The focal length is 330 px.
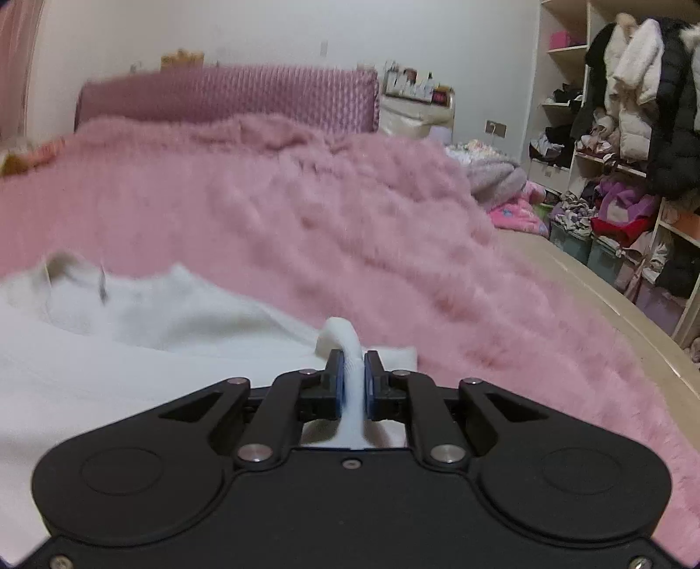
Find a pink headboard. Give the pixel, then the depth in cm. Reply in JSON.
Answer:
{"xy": [228, 99], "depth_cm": 150.0}

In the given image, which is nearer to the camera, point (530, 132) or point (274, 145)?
point (274, 145)

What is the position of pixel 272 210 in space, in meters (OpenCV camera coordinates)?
(-0.128, -0.118, 0.492)

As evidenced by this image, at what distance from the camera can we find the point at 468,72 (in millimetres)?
1765

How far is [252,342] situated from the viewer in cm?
22.4

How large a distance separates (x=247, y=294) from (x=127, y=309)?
110 mm

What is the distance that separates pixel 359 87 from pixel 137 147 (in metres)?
1.223

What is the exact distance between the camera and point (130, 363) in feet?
0.590

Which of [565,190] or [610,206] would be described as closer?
[610,206]

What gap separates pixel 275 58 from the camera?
161.1 cm

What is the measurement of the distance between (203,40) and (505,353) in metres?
2.286

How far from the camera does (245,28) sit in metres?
1.477

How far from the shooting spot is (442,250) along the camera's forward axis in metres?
0.415

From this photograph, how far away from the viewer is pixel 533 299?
13.42 inches

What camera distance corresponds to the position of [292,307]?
10.61 inches

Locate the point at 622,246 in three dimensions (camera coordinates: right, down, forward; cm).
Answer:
(130.1, -19.1, 117.4)

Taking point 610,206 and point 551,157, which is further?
point 551,157

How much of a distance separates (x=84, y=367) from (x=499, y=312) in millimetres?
343
